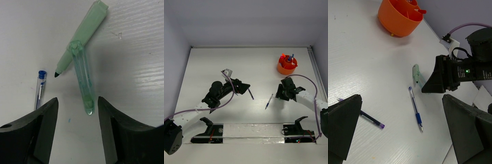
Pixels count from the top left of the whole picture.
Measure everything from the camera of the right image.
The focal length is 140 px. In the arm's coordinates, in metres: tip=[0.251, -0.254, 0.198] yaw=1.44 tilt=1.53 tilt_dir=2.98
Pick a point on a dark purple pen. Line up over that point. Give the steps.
Dark purple pen: pixel (364, 116)
Going straight down, the gripper lands at: (356, 136)
Gap right in the image ≈ 0.009 m
Gap up in the image ≈ 0.042 m
Image right, in the arm's axes = (cos(yaw), sin(yaw)) = (cos(1.44), sin(1.44)) = (0.130, 0.991)
Image up, in the arm's axes = (-sin(yaw), cos(yaw)) = (-0.991, 0.130)
Move = gap right × image right + gap up × image up = 0.009 × (0.130, 0.991) + 0.042 × (-0.991, 0.130) = (-0.040, 0.014) m
Goal = tip + move = (0.251, -0.254) + (-0.040, 0.014) = (0.211, -0.240) m
Length of the move = √((-0.040)² + 0.014²) = 0.042 m
Already lined up (within 0.02 m)? 0.042 ≥ 0.02, so no
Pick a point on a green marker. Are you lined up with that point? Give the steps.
Green marker: pixel (415, 73)
Going straight down, the gripper lands at: (356, 136)
Gap right in the image ≈ 0.145 m
Gap up in the image ≈ 0.213 m
Image right, in the arm's axes = (cos(yaw), sin(yaw)) = (cos(1.44), sin(1.44)) = (0.130, 0.991)
Image up, in the arm's axes = (-sin(yaw), cos(yaw)) = (-0.991, 0.130)
Move = gap right × image right + gap up × image up = 0.145 × (0.130, 0.991) + 0.213 × (-0.991, 0.130) = (-0.192, 0.171) m
Goal = tip + move = (0.251, -0.254) + (-0.192, 0.171) = (0.059, -0.083) m
Length of the move = √((-0.192)² + 0.171²) = 0.257 m
Lined up (within 0.02 m)? 0.257 ≥ 0.02, so no
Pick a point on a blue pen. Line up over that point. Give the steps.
Blue pen: pixel (415, 108)
Going straight down, the gripper lands at: (356, 136)
Gap right in the image ≈ 0.150 m
Gap up in the image ≈ 0.094 m
Image right, in the arm's axes = (cos(yaw), sin(yaw)) = (cos(1.44), sin(1.44)) = (0.130, 0.991)
Image up, in the arm's axes = (-sin(yaw), cos(yaw)) = (-0.991, 0.130)
Move = gap right × image right + gap up × image up = 0.150 × (0.130, 0.991) + 0.094 × (-0.991, 0.130) = (-0.074, 0.161) m
Goal = tip + move = (0.251, -0.254) + (-0.074, 0.161) = (0.177, -0.093) m
Length of the move = √((-0.074)² + 0.161²) = 0.177 m
Already lined up (within 0.02 m)? 0.177 ≥ 0.02, so no
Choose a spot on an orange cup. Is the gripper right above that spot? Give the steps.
Orange cup: pixel (399, 16)
Going straight down, the gripper lands at: (356, 136)
Gap right in the image ≈ 0.037 m
Gap up in the image ≈ 0.344 m
Image right, in the arm's axes = (cos(yaw), sin(yaw)) = (cos(1.44), sin(1.44)) = (0.130, 0.991)
Image up, in the arm's axes = (-sin(yaw), cos(yaw)) = (-0.991, 0.130)
Move = gap right × image right + gap up × image up = 0.037 × (0.130, 0.991) + 0.344 × (-0.991, 0.130) = (-0.336, 0.081) m
Goal = tip + move = (0.251, -0.254) + (-0.336, 0.081) = (-0.085, -0.173) m
Length of the move = √((-0.336)² + 0.081²) = 0.346 m
Lined up (within 0.02 m)? 0.346 ≥ 0.02, so no
